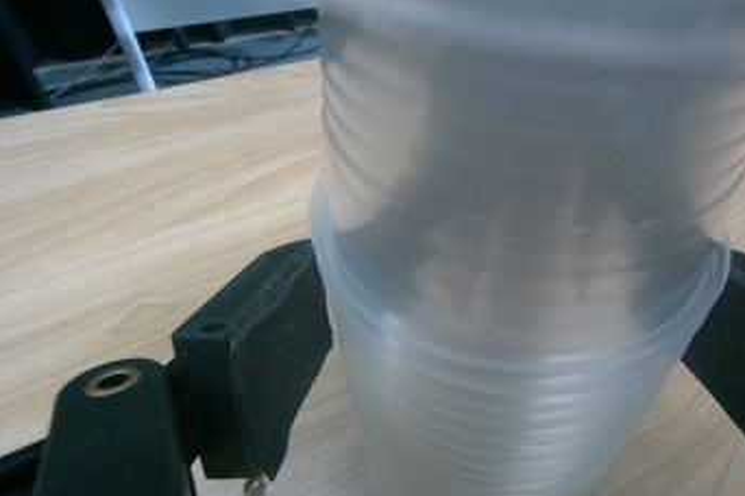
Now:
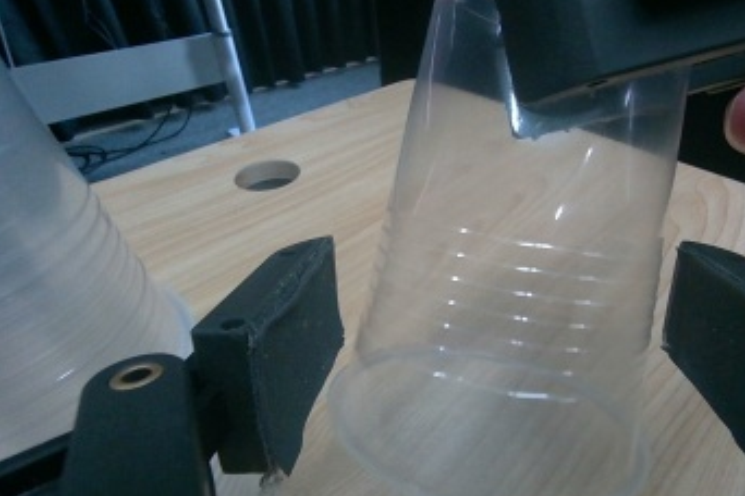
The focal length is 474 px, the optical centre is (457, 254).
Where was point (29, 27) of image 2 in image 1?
out of view
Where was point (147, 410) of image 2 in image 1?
on the gripper
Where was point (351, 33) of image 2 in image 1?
out of view
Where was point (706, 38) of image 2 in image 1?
moved
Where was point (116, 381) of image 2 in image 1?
on the gripper
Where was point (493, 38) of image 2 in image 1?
out of view
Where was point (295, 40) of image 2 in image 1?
out of view
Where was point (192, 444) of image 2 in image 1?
on the gripper
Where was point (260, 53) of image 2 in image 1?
out of view
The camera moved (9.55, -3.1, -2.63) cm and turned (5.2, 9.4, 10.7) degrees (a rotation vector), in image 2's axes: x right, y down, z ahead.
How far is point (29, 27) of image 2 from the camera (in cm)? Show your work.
Same point in image 1: out of view, so can't triangulate
Estimated depth ≈ 152.0 cm
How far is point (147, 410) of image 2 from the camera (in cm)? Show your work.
Same point in image 1: it moves with the camera, so can't triangulate
Estimated depth ≈ 5.6 cm
